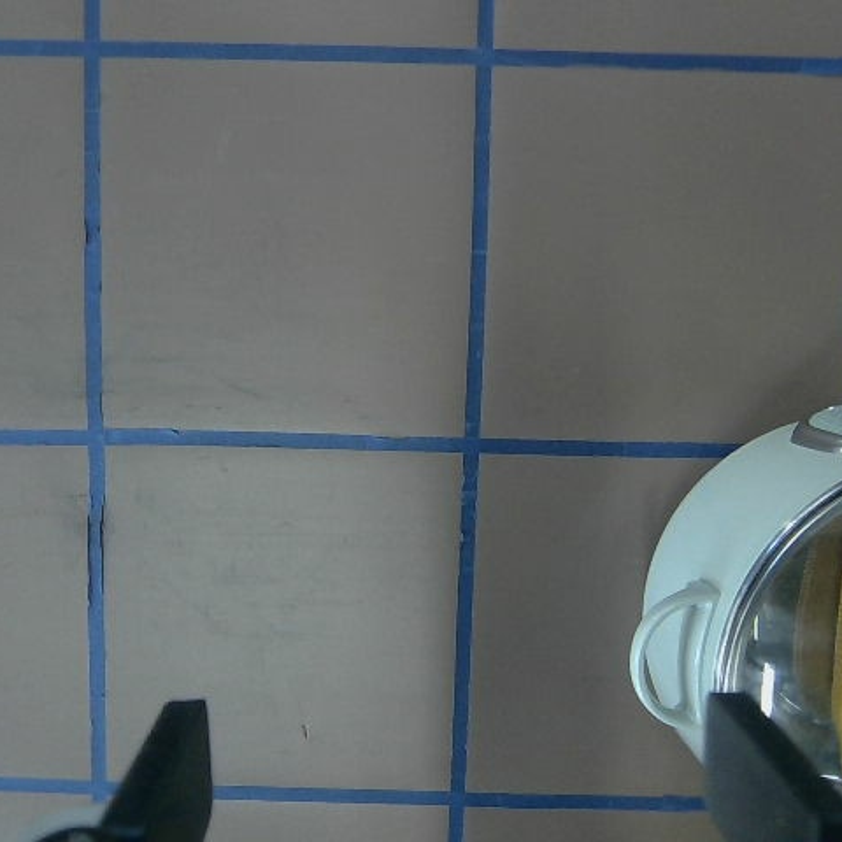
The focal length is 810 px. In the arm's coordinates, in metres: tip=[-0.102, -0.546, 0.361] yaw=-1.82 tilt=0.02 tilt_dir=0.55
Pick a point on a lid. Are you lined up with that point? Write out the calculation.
Lid: at (832, 641)
Spot straight below the gripper: (416, 462)
Error right in the picture ~ 0.241 m
Error up in the picture ~ -0.099 m
Picture right, in the arm's axes = (cos(yaw), sin(yaw)) = (cos(-1.82), sin(-1.82)) = (-0.247, -0.969)
Picture up, in the arm's axes = (-sin(yaw), cos(yaw)) = (0.969, -0.247)
Move = error right * picture right + error up * picture up = 0.241 * (-0.247, -0.969) + (-0.099) * (0.969, -0.247) = (-0.155, -0.209) m
Goal = tip + move = (-0.102, -0.546) + (-0.155, -0.209) = (-0.257, -0.755) m
Length of the move = sqrt((-0.155)**2 + (-0.209)**2) = 0.260 m
Lined up (within 0.02 m)? 0.260 >= 0.02, so no
